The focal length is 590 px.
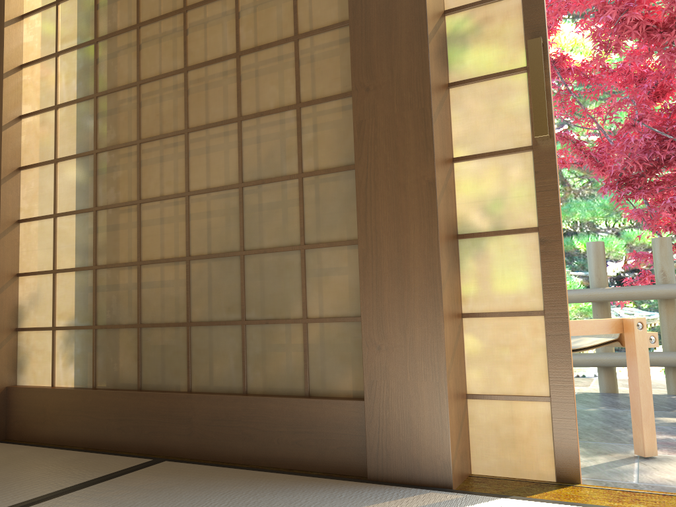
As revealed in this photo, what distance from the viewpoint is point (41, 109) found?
270 centimetres

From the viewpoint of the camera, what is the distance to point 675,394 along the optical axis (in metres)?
3.76

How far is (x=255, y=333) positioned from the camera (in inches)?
81.5

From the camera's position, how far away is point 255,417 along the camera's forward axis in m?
1.99

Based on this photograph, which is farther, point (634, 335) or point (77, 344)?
point (77, 344)

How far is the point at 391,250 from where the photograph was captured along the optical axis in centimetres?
175

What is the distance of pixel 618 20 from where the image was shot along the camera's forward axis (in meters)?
3.82

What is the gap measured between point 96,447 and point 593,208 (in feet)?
21.8

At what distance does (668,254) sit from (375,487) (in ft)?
10.1

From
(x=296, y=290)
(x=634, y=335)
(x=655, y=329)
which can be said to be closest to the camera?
(x=296, y=290)

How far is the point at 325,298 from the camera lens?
1.95m

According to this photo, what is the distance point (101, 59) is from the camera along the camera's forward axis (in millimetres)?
2546

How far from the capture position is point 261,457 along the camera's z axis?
196 cm

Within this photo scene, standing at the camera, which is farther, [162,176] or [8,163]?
[8,163]

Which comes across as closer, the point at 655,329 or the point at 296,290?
the point at 296,290

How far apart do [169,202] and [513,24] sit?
140 centimetres

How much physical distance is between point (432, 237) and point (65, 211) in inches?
67.9

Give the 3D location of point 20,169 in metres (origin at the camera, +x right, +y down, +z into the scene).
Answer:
(-1.49, -0.39, 2.74)

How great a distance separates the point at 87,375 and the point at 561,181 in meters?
6.52

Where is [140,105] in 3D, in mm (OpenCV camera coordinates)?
(-816, -612, 2417)

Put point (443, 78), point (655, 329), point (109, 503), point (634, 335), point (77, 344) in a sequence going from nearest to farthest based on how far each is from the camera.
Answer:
point (109, 503), point (443, 78), point (634, 335), point (77, 344), point (655, 329)

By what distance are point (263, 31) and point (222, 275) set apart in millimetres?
911

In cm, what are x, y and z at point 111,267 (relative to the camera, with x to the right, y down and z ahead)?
(-93, 6, 242)
